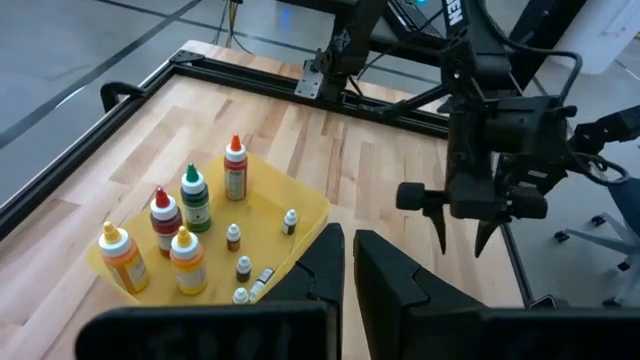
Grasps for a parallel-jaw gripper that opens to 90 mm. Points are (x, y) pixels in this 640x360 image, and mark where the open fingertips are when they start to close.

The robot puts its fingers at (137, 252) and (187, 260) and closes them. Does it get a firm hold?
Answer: No

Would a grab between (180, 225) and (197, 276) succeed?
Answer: Yes

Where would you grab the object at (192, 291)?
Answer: [[161, 247], [209, 253]]

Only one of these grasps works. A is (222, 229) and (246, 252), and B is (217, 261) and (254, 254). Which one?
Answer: A

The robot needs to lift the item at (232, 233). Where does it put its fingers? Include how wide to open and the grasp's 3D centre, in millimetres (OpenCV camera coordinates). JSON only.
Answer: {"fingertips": [[219, 242], [247, 240]], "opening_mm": 38, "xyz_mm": [-124, 82, 450]}

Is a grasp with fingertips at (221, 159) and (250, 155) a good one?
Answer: Yes

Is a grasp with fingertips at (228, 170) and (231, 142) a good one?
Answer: Yes

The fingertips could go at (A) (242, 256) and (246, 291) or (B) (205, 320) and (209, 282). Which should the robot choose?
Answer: A

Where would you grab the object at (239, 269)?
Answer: [[227, 271], [259, 275]]

